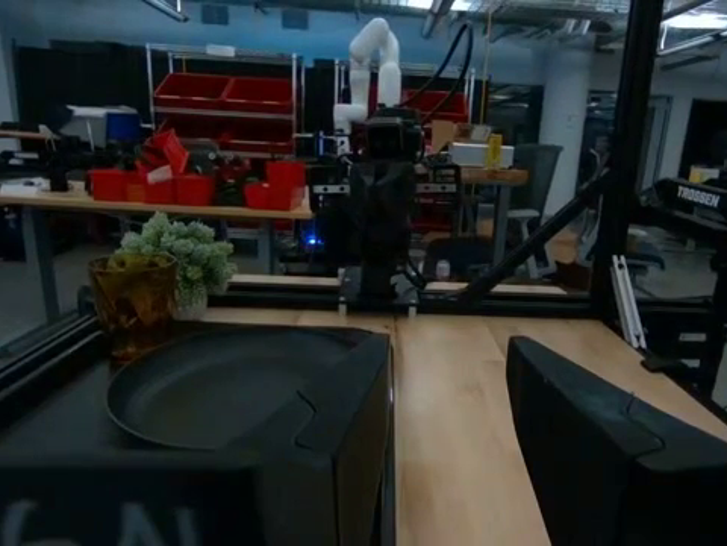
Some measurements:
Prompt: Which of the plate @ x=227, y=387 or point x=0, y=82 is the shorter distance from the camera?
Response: plate @ x=227, y=387

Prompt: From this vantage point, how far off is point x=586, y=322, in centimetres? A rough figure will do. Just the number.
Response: 75

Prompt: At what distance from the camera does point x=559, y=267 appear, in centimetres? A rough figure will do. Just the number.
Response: 284

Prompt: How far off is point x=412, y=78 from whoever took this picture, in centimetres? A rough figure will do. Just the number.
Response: 392

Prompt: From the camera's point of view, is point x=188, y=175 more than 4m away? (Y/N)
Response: N

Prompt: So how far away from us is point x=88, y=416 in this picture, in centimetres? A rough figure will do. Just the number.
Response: 46

